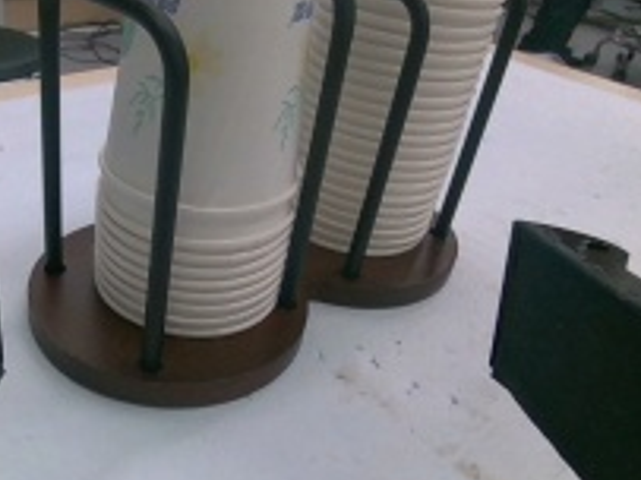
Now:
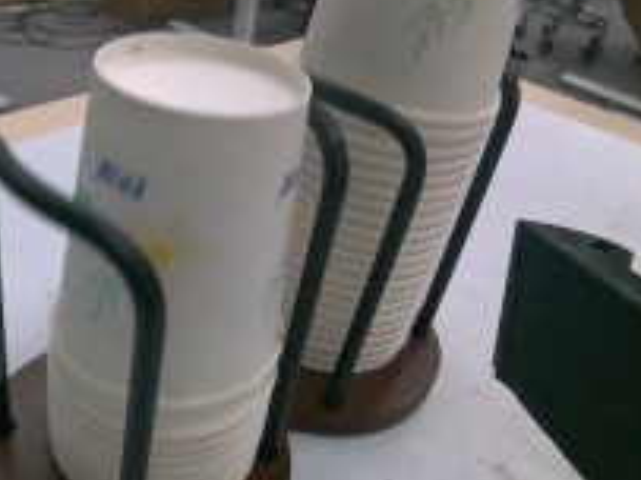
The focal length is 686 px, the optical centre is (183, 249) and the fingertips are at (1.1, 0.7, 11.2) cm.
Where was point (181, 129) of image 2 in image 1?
out of view
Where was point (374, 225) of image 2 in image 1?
[384, 99]
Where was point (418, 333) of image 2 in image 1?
[437, 233]
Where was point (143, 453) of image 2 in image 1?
[169, 231]
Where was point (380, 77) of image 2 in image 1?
out of view
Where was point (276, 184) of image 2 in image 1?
[288, 8]
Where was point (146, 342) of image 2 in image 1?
[172, 114]
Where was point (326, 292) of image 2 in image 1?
[336, 166]
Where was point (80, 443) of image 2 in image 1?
[117, 259]
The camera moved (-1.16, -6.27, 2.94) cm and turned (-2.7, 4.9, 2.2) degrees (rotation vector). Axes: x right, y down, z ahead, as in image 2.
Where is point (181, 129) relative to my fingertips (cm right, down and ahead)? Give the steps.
Same point in image 1: out of view, so can't triangulate
Depth by eye ~ 14.6 cm
Right of the camera = (x - centre x) * depth / focal length = (181 - 183) * 14.6 / 686 = 0.0 cm
Down from the camera = (y - centre y) * depth / focal length = (129 - 249) * 14.6 / 686 = -2.6 cm
Offset = (right, down, depth) - fingertips = (0.0, -2.6, 14.6) - (1.1, 0.7, 11.2) = (-1.1, -3.3, 3.4) cm
Would the fingertips close on that exact spot? no
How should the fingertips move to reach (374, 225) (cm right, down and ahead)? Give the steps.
Same point in image 1: (384, 99)
Lens distortion: small
Corrected for the turn = (384, 99) rotated by (2.7, -4.9, -2.2) degrees = (317, 62)
Disparity in y = 62 - 225 = -163 px
Pixels from centre = 62 - 249 = -187 px
Depth = (focal length * move down - pixels from centre * move ahead) / disparity = (686 * (-6.27) - (-187) * 2.94) / (-163) = (-4301.22 - (-549.78)) / (-163) = -3751.44 / (-163) = 23.0 cm
Right of the camera = (x - centre x) * depth / focal length = (374 - 183) * 23.0 / 686 = 6.4 cm
Down from the camera = (y - centre y) * depth / focal length = (225 - 249) * 23.0 / 686 = -0.8 cm
Offset = (right, down, depth) - fingertips = (6.4, -0.8, 23.0) - (1.1, 0.7, 11.2) = (5.3, -1.5, 11.8) cm
Would the fingertips close on that exact spot? no
